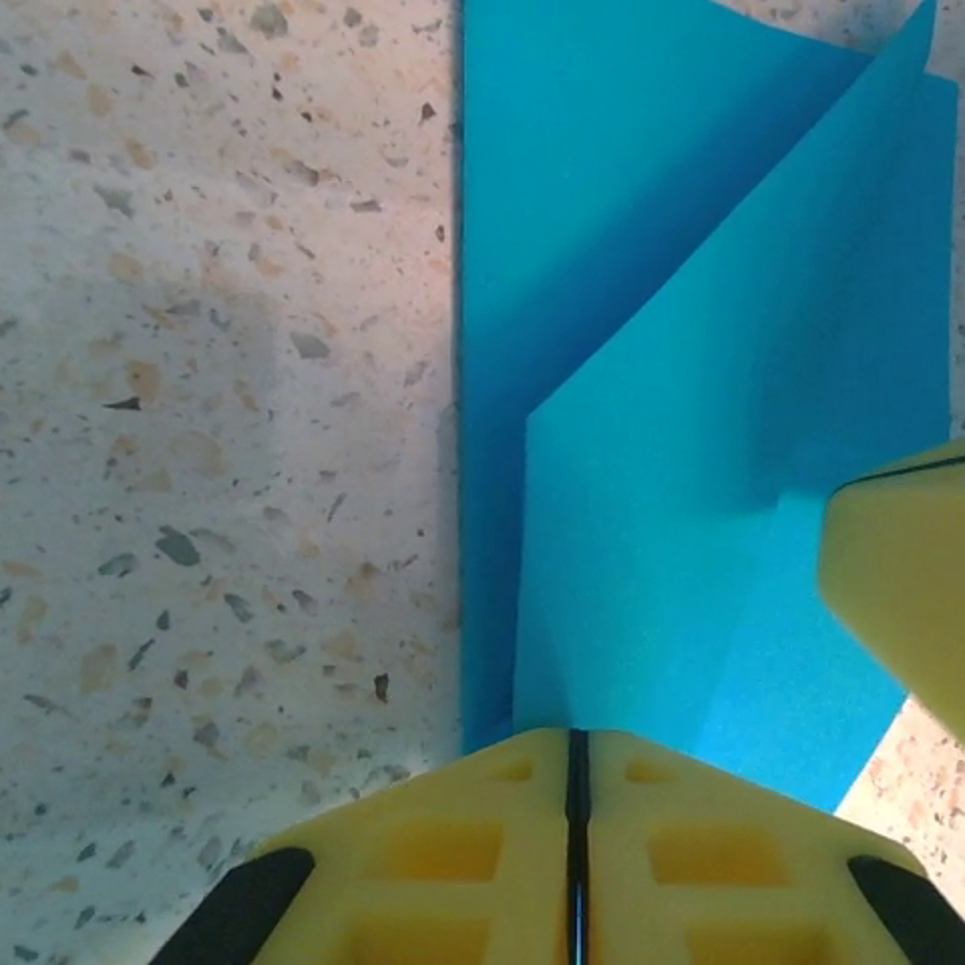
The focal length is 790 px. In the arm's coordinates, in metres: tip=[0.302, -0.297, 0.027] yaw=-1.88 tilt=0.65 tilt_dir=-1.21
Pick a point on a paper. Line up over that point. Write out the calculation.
Paper: at (710, 191)
Where the gripper would land: (523, 725)
Gap right in the picture ≈ 0.031 m
Gap up in the picture ≈ 0.074 m
Picture right, in the arm's axes = (cos(yaw), sin(yaw)) = (cos(-1.88), sin(-1.88)) = (-0.304, -0.953)
Picture up, in the arm's axes = (-sin(yaw), cos(yaw)) = (0.953, -0.304)
Move = gap right × picture right + gap up × picture up = 0.031 × (-0.304, -0.953) + 0.074 × (0.953, -0.304) = (0.061, -0.052) m
New position = tip + move = (0.302, -0.297) + (0.061, -0.052) = (0.363, -0.349) m
Length of the move = √(0.061² + (-0.052)²) = 0.080 m
Lined up already (within 0.02 m)? 0.080 ≥ 0.02, so no
